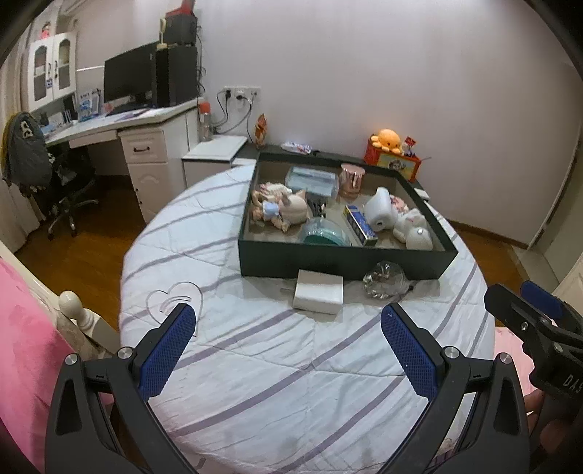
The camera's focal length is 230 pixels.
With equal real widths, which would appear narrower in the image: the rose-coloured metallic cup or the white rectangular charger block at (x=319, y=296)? the rose-coloured metallic cup
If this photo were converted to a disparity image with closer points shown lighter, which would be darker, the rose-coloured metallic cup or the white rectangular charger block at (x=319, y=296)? the rose-coloured metallic cup
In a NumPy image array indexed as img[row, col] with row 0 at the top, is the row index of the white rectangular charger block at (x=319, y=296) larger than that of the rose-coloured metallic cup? yes
